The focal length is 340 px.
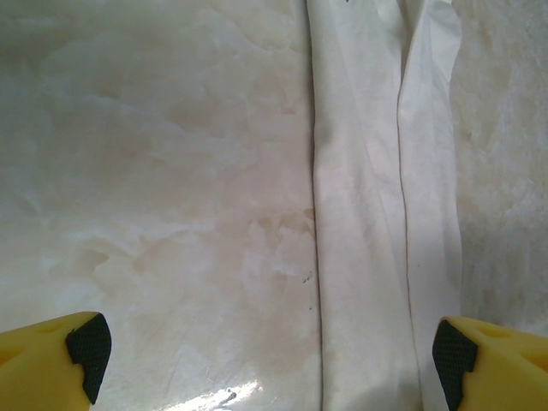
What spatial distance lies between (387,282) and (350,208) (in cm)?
7.2

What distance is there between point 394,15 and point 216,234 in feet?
0.816

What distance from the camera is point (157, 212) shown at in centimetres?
17.3

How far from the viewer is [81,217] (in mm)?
154

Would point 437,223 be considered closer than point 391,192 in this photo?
No

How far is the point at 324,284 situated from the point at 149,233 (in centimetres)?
12.4

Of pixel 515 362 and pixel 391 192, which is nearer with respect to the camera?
pixel 515 362

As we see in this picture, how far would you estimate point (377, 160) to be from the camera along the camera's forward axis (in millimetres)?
267

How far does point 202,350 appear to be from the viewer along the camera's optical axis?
18.3 centimetres

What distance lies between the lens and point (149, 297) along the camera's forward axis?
0.554 feet

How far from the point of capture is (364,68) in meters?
0.264

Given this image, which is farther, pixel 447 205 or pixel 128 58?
pixel 447 205

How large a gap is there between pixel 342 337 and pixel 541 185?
40.5cm

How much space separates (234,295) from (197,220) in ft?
0.161

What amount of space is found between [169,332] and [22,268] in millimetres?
73

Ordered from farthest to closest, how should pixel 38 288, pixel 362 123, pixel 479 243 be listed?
1. pixel 479 243
2. pixel 362 123
3. pixel 38 288

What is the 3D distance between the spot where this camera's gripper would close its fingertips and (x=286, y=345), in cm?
13.1

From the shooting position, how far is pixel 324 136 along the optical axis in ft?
0.780

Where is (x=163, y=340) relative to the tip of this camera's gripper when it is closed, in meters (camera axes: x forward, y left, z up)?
(0.078, 0.055, -0.033)

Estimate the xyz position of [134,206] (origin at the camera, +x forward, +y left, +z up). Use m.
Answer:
(0.167, 0.066, 0.001)

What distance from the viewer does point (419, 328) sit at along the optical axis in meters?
0.290

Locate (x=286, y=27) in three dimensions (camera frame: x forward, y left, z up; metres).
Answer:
(0.224, -0.012, 0.121)

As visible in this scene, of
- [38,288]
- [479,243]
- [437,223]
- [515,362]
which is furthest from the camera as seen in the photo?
[479,243]

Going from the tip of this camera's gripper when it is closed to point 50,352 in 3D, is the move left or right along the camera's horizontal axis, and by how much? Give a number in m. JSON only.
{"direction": "left", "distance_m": 0.048}

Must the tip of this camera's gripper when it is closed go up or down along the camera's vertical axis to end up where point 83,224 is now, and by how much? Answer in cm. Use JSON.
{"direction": "up", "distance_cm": 2.7}

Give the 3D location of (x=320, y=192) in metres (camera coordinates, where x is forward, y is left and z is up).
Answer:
(0.233, -0.036, 0.011)

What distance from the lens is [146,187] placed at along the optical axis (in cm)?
17.1
